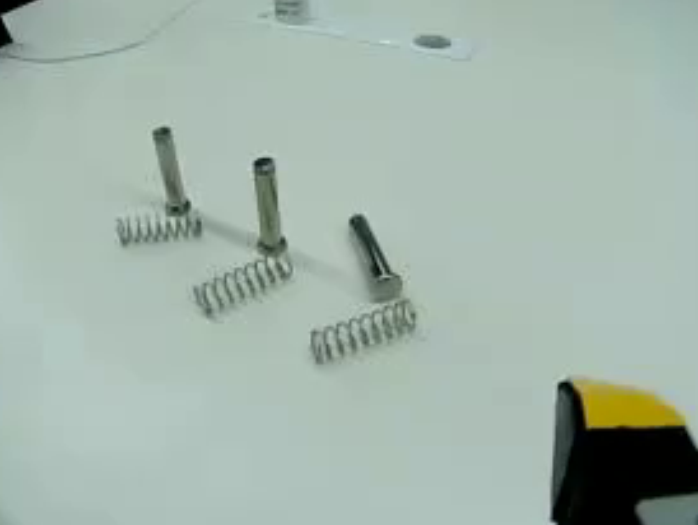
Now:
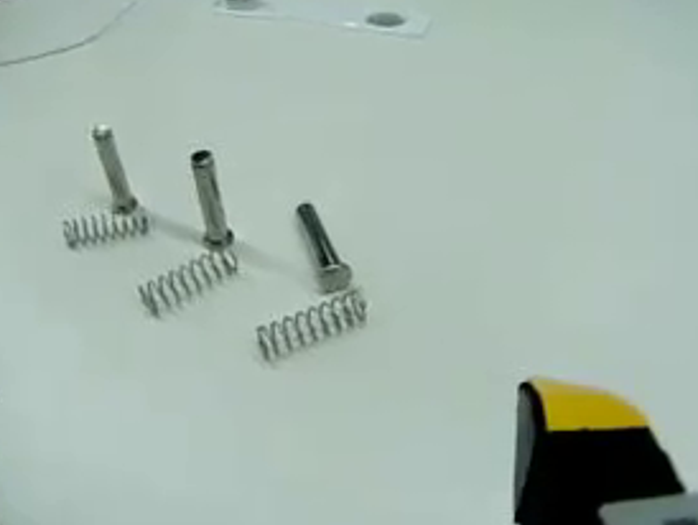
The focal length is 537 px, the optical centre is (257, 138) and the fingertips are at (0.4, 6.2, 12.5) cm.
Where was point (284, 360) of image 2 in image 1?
[335, 365]
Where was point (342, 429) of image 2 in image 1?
[390, 433]
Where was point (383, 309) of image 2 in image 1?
[433, 320]
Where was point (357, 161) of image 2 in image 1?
[407, 176]
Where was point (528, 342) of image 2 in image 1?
[567, 355]
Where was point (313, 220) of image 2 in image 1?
[365, 231]
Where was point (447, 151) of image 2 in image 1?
[492, 171]
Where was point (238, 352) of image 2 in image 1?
[289, 356]
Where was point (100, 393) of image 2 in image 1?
[148, 391]
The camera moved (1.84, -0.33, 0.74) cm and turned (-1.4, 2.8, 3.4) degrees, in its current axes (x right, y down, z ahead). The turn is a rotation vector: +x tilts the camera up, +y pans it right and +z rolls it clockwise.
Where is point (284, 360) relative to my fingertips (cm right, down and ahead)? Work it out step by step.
In image 1: (335, 365)
Lens distortion: too large to triangulate
Estimated depth ≈ 22.7 cm
Right of the camera ≈ 1.2 cm
Down from the camera ≈ 10.0 cm
From the fingertips = (right, down, depth) - fingertips = (1.2, 10.0, 22.7) - (0.4, 6.2, 12.5) = (0.8, 3.8, 10.2) cm
Between the fingers? no
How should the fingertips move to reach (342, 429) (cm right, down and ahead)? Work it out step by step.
In image 1: (390, 433)
Lens distortion: too large to triangulate
Estimated depth ≈ 19.3 cm
Right of the camera ≈ 3.5 cm
Down from the camera ≈ 11.8 cm
From the fingertips = (right, down, depth) - fingertips = (3.5, 11.8, 19.3) - (0.4, 6.2, 12.5) = (3.1, 5.6, 6.8) cm
Between the fingers? no
